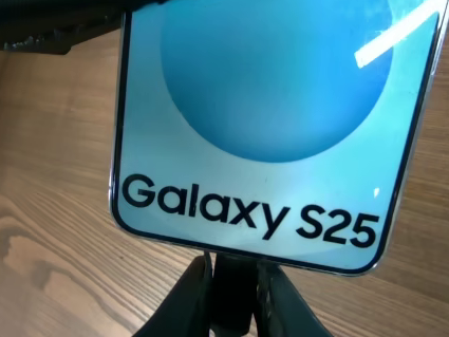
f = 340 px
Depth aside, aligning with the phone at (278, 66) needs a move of 1.0 centimeters to the right and 5.5 centimeters up.
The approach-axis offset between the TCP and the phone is 0.7 centimeters.
